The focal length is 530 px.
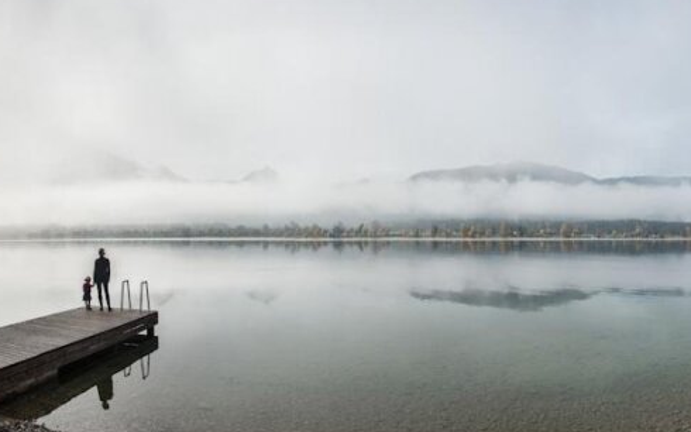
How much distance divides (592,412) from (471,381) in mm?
4994

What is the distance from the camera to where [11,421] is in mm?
17096

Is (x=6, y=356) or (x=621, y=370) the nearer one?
(x=6, y=356)

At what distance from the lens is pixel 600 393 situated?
69.8 feet

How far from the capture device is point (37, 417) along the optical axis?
60.5ft

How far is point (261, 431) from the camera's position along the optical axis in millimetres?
17093

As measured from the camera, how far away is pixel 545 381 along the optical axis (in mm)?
22773

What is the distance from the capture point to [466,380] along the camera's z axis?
75.0 feet

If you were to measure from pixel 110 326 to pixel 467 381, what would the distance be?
1778 centimetres

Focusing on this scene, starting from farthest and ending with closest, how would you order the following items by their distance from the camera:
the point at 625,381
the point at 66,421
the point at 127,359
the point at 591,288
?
the point at 591,288 → the point at 127,359 → the point at 625,381 → the point at 66,421

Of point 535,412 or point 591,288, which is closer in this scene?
point 535,412

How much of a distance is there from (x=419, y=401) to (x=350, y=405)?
263 centimetres

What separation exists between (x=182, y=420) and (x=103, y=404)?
13.9ft

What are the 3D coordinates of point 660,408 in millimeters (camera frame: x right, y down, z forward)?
(11324, 6908, 19447)

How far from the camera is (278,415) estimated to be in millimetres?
18489

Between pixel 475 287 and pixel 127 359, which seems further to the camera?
pixel 475 287

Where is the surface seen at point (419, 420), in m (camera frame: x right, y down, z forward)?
(2.49, 6.85, 18.17)

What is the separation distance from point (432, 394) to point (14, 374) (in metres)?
15.8

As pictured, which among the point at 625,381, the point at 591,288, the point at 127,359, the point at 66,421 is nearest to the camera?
the point at 66,421

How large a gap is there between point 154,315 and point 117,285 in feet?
110

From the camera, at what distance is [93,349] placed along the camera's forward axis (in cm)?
2538

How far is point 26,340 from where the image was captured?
23909 millimetres

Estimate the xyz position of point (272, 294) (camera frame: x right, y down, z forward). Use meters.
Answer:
(-7.36, 7.91, 54.02)
